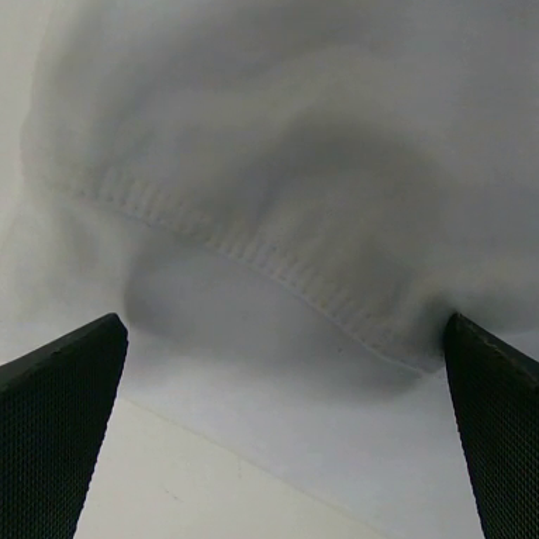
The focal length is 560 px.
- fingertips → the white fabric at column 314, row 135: 0.052 metres
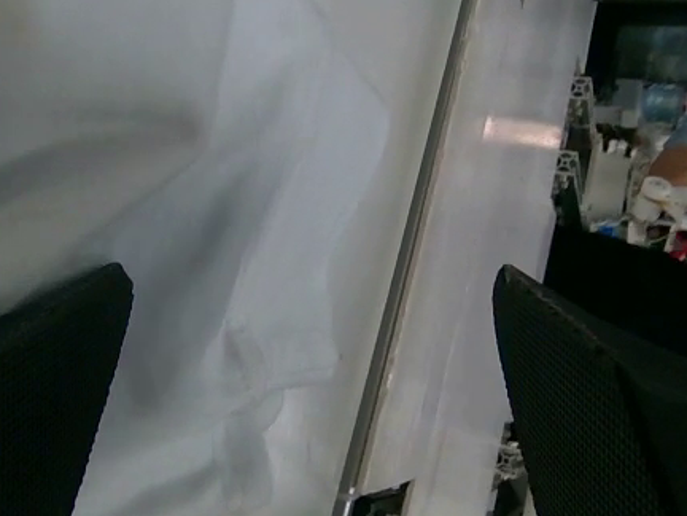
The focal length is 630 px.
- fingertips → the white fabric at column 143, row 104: 0.056 metres
